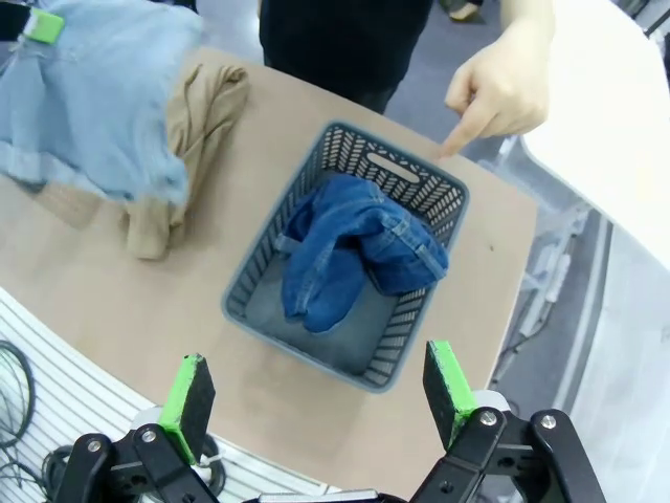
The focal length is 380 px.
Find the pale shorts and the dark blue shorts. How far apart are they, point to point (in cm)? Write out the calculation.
Pale shorts: at (95, 100), depth ≈ 23.0 cm
Dark blue shorts: at (351, 257), depth ≈ 48.2 cm
Offset in the image plane ≈ 23.4 cm
Depth offset = 48.2 − 23.0 = 25.2 cm
Total distance = √(offset in the image plane² + depth offset²) = √(23.4² + 25.2²) = 34.4 cm
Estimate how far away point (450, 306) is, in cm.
58.6
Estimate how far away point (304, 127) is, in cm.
62.6
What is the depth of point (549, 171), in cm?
71.2
